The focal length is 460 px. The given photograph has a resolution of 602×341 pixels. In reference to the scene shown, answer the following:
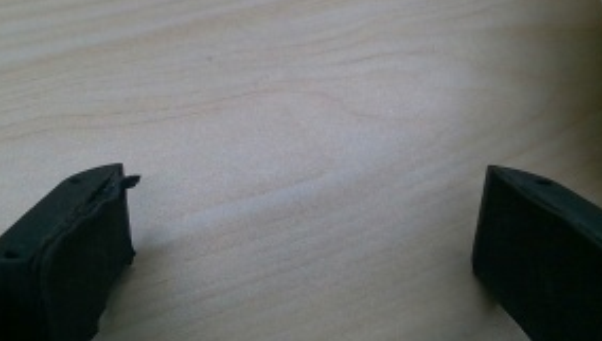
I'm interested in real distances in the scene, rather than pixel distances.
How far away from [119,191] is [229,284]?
0.104 ft

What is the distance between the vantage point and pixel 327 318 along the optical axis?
3.84 inches

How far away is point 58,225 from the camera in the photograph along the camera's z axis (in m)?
0.067

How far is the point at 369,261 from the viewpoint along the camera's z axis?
0.104 m

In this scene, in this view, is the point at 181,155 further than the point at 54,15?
No

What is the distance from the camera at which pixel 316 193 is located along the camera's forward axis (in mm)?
112

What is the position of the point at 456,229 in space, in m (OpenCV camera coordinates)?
(0.036, 0.014, 0.110)

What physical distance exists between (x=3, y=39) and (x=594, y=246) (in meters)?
0.152

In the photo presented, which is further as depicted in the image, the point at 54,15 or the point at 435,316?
the point at 54,15

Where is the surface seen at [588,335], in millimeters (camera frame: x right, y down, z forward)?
(41, 24, 69)

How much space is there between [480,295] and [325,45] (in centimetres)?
7.8

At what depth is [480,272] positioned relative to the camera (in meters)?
0.103

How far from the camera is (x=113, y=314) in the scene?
95mm

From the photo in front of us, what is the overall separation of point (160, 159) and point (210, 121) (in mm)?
17

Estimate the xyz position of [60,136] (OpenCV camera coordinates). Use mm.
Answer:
(-62, -9, 115)

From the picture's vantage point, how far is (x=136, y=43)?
0.430ft

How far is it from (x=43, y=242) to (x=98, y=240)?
14 millimetres

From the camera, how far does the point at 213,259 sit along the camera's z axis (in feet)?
0.335

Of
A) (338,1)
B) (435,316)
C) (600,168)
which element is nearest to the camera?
(435,316)

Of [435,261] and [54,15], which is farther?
[54,15]

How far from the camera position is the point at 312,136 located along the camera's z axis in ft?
0.392

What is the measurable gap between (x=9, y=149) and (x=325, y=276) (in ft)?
0.280

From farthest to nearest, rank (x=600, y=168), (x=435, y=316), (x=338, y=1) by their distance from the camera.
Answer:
(x=338, y=1), (x=600, y=168), (x=435, y=316)
